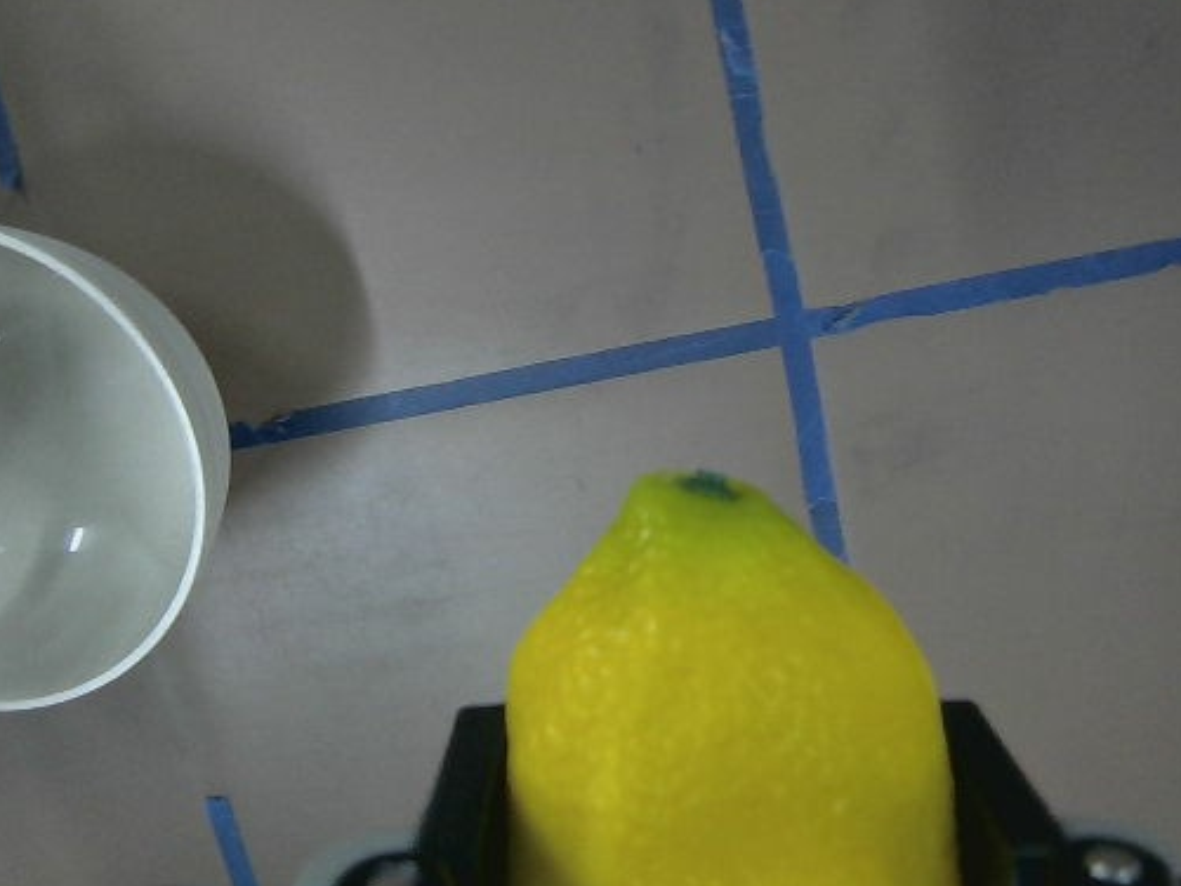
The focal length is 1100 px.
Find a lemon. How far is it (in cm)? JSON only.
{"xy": [731, 755], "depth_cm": 12.4}
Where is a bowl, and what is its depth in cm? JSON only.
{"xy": [50, 418], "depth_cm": 38.5}
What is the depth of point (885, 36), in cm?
33.7
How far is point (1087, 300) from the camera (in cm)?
35.3
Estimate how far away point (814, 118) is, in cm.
34.4
